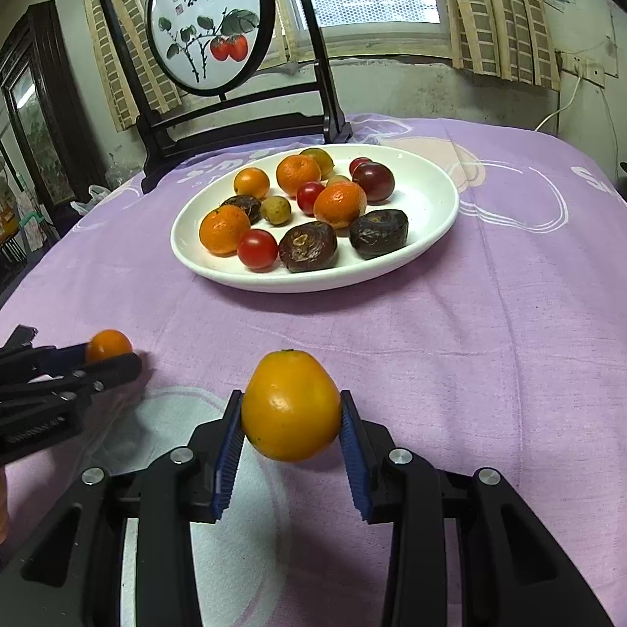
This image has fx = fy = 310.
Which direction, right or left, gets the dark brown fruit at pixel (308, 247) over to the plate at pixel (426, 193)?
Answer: Right
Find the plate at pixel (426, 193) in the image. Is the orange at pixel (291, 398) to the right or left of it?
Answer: Left
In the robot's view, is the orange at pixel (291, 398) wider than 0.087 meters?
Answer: No
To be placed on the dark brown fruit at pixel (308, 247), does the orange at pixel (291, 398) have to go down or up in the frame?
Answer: Up
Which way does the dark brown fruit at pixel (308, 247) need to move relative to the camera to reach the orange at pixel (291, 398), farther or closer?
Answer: Closer
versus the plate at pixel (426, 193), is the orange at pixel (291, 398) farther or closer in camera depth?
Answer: Closer
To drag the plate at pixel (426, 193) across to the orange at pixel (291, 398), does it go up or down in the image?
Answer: Down
